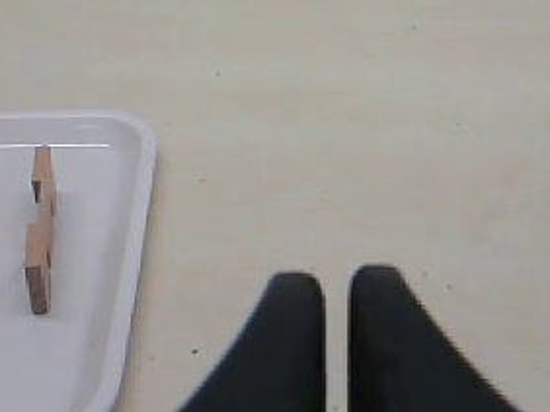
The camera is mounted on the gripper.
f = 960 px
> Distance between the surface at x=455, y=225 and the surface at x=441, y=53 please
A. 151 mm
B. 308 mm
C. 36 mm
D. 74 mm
A
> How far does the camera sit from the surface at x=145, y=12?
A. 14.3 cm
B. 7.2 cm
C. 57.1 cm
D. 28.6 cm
C
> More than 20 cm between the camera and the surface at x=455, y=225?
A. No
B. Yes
B
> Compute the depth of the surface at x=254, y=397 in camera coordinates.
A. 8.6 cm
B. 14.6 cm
A
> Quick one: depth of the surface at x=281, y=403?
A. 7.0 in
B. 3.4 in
B
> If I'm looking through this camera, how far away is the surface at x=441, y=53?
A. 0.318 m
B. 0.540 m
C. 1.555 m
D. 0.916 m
B
